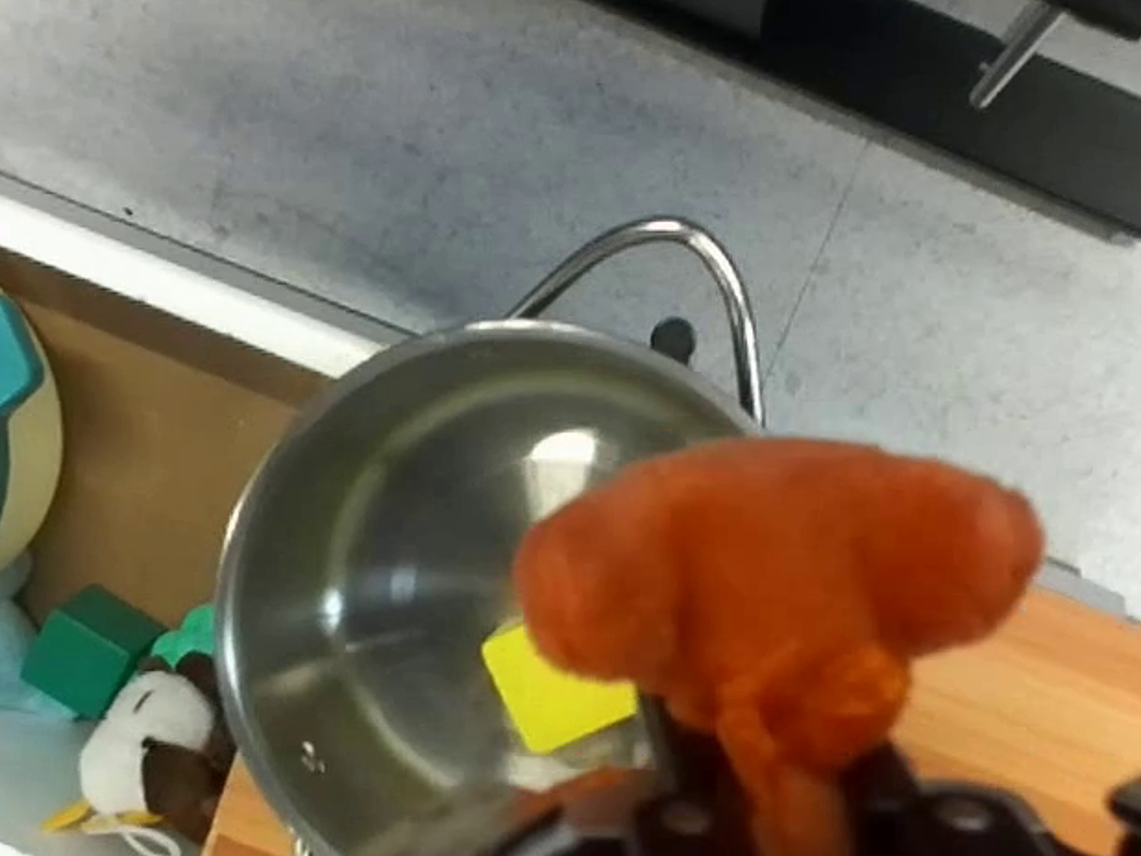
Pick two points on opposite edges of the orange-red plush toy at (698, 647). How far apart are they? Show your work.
Real span: about 4.5 cm
Edge pixels: (515, 569), (893, 730)
Apparent span = sqrt((893 - 515)^2 + (730 - 569)^2) = 411 px
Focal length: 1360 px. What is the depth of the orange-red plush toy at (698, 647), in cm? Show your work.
Depth = focal length * real span / apparent span = 1360 * 4.5 / 411 = 14.9 cm
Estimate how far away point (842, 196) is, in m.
0.911
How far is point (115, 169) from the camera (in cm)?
97.2
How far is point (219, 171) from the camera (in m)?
0.963
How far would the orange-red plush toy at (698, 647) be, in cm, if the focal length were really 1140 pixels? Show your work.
Depth = focal length * real span / apparent span = 1140 * 4.5 / 411 = 12.5 cm
